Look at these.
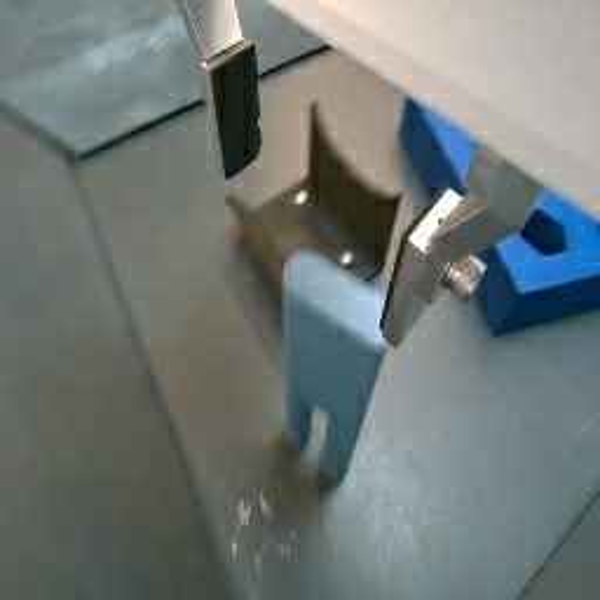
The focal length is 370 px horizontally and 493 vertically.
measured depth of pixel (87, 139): 429 millimeters
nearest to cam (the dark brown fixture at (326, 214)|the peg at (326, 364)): the peg
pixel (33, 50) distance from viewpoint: 406 millimeters
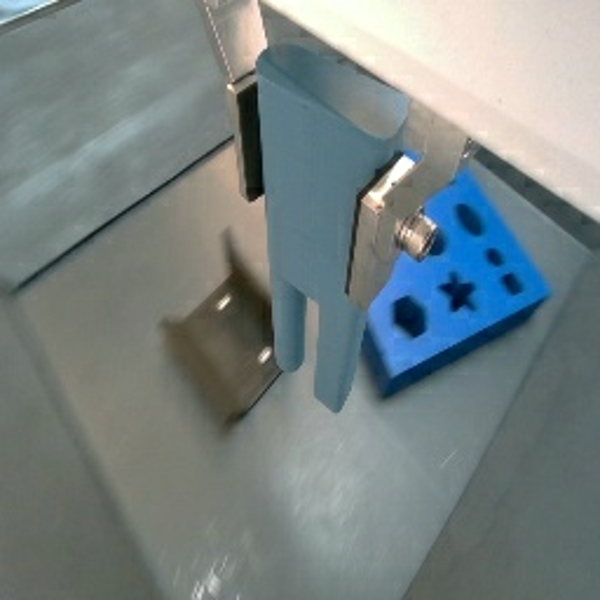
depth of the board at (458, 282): 443 millimeters
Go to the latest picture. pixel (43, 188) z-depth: 471 millimeters
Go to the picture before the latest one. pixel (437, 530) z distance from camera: 257 millimeters
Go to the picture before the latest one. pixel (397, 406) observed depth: 298 millimeters
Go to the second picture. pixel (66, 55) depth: 478 millimeters
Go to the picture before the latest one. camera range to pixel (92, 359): 272 millimeters
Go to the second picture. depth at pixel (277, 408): 415 millimeters
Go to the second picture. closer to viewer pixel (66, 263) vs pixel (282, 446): pixel (282, 446)
